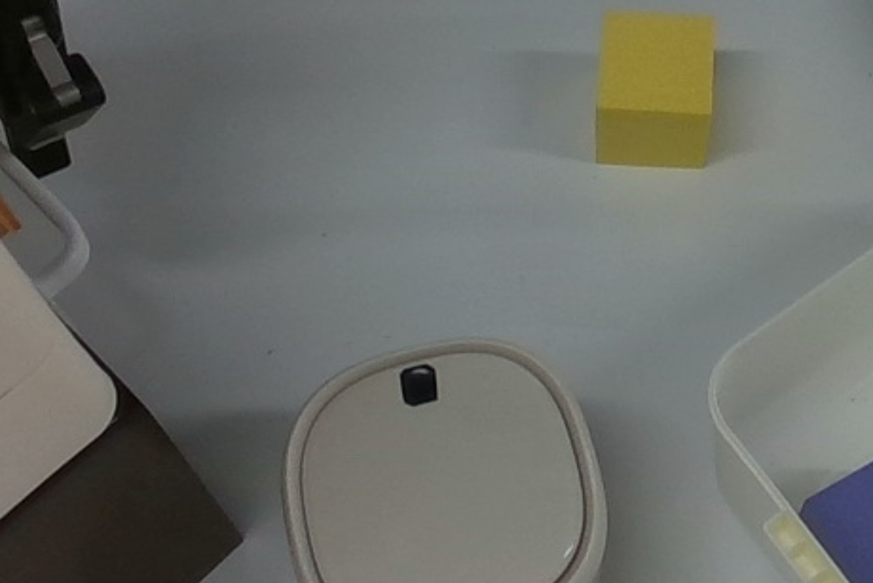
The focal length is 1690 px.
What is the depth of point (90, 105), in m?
0.673
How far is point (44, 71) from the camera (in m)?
0.665
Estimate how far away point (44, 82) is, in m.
0.671
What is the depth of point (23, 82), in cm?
70.4
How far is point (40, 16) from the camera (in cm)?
66.0
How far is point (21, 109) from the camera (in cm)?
71.4
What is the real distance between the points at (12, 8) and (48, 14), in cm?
1.5
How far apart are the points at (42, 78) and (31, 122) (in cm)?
2.4
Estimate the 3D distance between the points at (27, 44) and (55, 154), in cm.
9.7
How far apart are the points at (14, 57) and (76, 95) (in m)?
0.028
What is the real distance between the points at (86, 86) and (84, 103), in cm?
0.7
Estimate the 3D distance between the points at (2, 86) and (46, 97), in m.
0.045
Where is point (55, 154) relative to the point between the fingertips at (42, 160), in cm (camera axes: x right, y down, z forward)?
1.2, -0.2, -1.8
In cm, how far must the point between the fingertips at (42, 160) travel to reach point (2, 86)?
7.2
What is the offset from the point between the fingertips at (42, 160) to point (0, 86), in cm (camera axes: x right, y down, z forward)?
0.7, -2.9, -6.6
